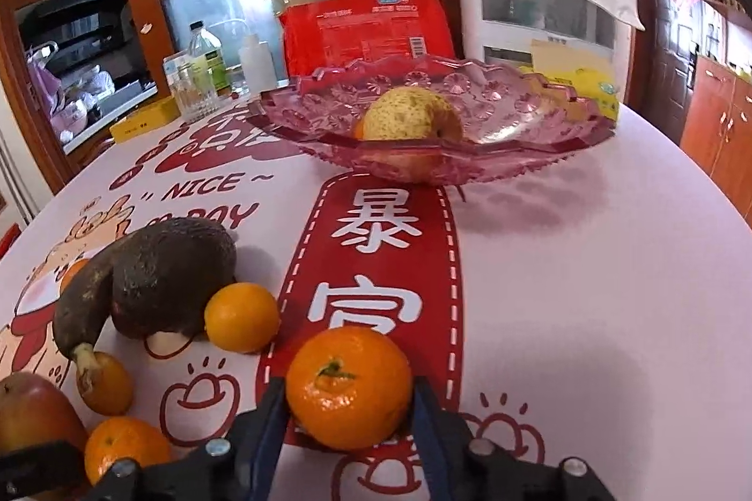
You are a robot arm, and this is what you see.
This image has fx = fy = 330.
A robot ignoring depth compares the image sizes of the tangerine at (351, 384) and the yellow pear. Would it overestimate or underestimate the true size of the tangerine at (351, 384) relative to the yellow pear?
overestimate

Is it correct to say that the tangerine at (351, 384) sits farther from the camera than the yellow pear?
no

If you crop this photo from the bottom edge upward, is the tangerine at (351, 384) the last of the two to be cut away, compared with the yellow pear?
no

